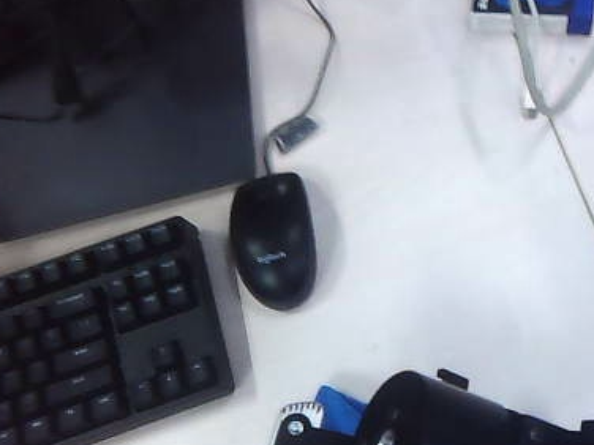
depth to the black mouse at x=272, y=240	20.4 in
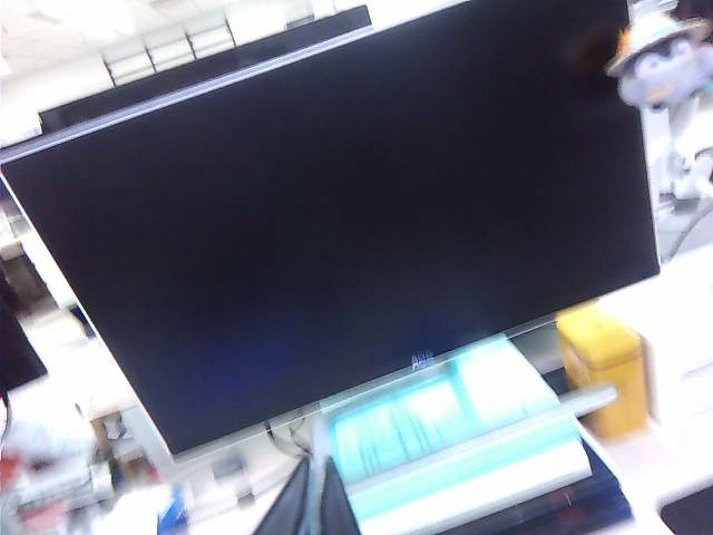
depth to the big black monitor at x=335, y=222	17.6 in
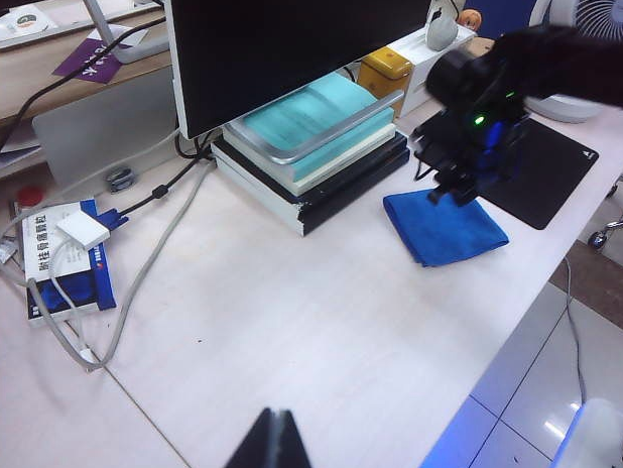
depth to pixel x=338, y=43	26.9 in
